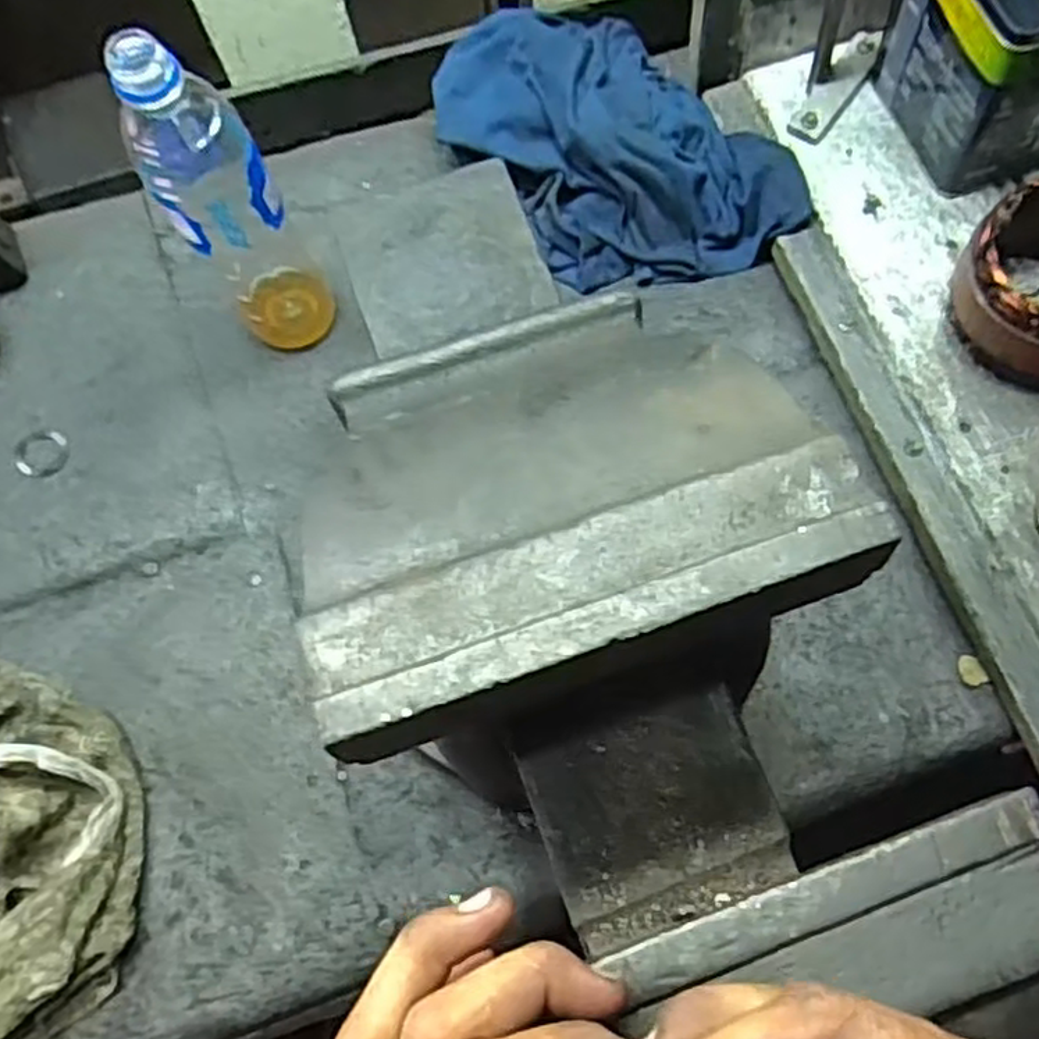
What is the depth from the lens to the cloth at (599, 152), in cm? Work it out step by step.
Opposite edges: (451, 44), (745, 271)
Real size parallel to the image plane ≈ 26.0 cm
Apparent size = √((745 − 451)² + (271 − 44)²) = 371 px
Focal length ≈ 900 px
Depth = focal length × real size / apparent size = 900 × 26.0 / 371 = 63.1 cm
